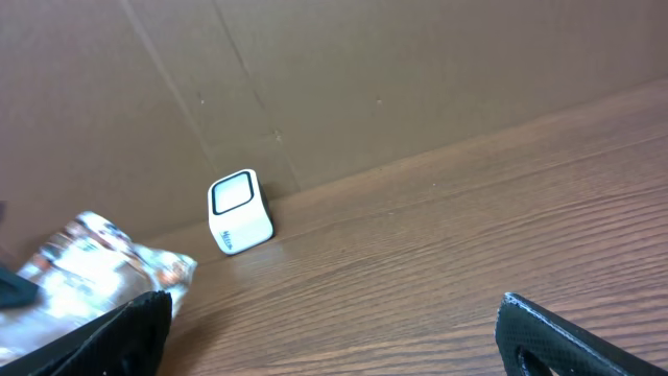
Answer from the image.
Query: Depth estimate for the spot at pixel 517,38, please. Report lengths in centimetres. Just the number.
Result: 51.3
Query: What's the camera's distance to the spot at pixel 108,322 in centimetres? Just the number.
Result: 7.2
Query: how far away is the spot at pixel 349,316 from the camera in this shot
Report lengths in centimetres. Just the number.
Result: 33.8
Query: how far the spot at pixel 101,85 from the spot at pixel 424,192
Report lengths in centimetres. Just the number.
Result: 59.4
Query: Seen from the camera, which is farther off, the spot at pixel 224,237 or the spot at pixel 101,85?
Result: spot at pixel 101,85
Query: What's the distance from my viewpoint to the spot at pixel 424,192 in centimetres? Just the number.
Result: 48.8
